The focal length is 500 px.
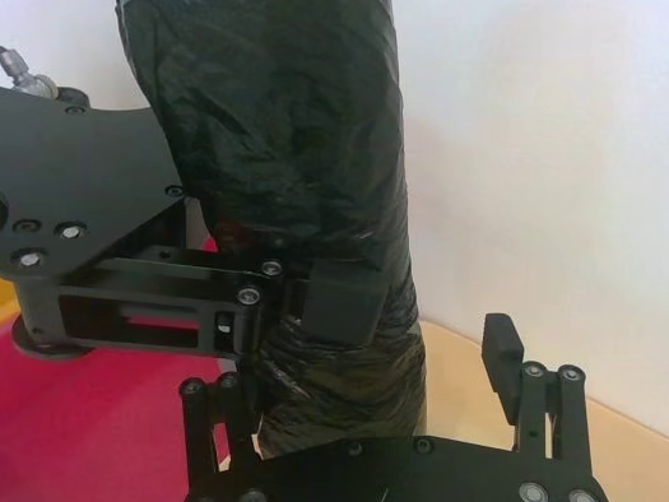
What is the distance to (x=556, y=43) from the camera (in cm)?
21.6

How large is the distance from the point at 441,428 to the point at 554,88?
0.809 feet

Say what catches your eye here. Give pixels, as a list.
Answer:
- garbage bag (287, 100)

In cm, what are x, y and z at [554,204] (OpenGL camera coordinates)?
(11.5, 2.4, -25.4)

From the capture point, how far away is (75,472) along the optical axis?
0.316m

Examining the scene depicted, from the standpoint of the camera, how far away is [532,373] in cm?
15.0

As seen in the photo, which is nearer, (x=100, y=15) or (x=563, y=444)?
(x=563, y=444)

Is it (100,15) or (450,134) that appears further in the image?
(100,15)

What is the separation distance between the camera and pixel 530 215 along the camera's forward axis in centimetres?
26.6

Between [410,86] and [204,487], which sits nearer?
[204,487]

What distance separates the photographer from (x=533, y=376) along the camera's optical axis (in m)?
0.149

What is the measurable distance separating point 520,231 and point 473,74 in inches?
3.53

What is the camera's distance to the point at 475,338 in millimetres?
331

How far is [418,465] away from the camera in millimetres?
105

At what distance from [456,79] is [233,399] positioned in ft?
0.632

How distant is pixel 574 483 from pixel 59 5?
49.5cm

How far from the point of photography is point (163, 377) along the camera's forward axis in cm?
37.3

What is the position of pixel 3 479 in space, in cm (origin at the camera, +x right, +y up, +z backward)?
(-19.9, -13.7, -31.1)
